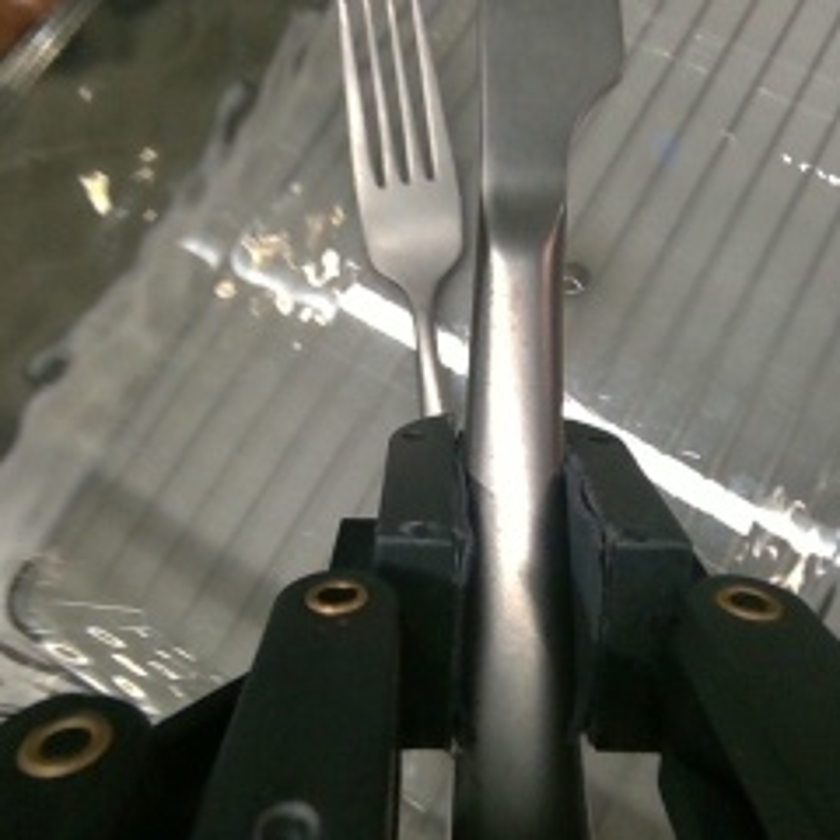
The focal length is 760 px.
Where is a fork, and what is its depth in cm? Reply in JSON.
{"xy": [404, 183], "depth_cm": 17.6}
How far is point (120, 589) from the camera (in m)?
0.165
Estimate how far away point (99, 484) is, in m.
0.172
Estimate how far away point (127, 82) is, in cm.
19.9
